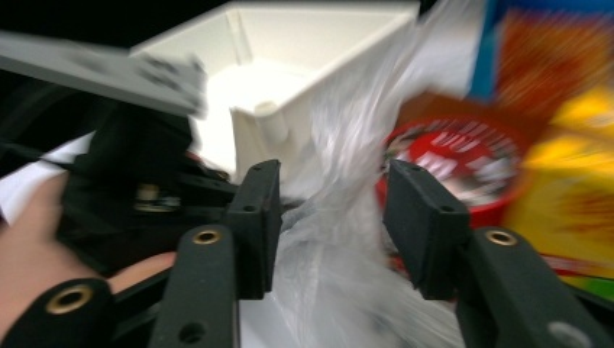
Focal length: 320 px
Question: What depth does the camera see pixel (468, 290) at, in millimetres? Use a full sentence.
Answer: Along the camera's viewing axis, pixel (468, 290) is 70 millimetres out.

Question: From the camera's point of view, which is nearer: pixel (271, 205) or pixel (355, 19)? Use a full sentence.
Answer: Of pixel (271, 205) and pixel (355, 19), the lower depth value goes to pixel (271, 205).

Question: Straight-line distance, pixel (136, 195) to pixel (397, 139), in millimetres? Use a full sentence.
Answer: Pixel (397, 139) lies at a distance from pixel (136, 195) of about 138 millimetres.

Question: Nearer to camera: pixel (287, 139), or pixel (136, 195)? Use a full sentence.
Answer: In this photo, of pixel (287, 139) and pixel (136, 195), the one closer to the camera is pixel (136, 195).

